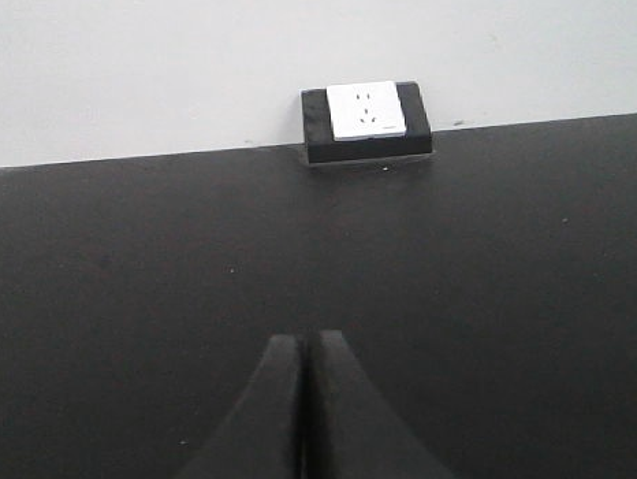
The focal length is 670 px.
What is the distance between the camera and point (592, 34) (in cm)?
82.7

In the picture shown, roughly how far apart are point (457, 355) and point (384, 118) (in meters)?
0.419

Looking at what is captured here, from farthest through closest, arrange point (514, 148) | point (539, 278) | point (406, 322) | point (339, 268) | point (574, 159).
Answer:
point (514, 148)
point (574, 159)
point (339, 268)
point (539, 278)
point (406, 322)

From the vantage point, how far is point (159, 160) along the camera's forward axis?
0.815 metres

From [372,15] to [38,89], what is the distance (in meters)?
0.411

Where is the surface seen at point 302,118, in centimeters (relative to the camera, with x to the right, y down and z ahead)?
(-1.8, -14.5, 79.0)

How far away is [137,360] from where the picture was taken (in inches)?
17.05

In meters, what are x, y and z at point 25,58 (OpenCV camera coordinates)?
(-0.345, -0.214, 0.777)

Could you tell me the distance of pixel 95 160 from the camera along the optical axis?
32.75 inches

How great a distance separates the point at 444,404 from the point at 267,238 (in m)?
0.260

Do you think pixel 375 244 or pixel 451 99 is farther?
pixel 451 99

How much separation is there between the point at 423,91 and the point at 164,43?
12.76 inches

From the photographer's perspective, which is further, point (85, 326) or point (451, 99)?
point (451, 99)

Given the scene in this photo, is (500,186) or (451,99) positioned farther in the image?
(451,99)

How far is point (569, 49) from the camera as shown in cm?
83.3

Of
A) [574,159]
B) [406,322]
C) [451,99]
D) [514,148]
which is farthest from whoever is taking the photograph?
[451,99]

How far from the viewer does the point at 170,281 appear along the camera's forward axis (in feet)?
1.737

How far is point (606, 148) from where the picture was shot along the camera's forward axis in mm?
754

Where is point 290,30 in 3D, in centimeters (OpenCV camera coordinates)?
(-3.3, -25.1, 79.2)

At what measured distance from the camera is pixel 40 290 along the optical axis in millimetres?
526

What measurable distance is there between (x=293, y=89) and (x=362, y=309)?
1.400ft

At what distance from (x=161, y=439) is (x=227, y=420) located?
0.989 ft

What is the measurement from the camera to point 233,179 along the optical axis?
73.5 centimetres
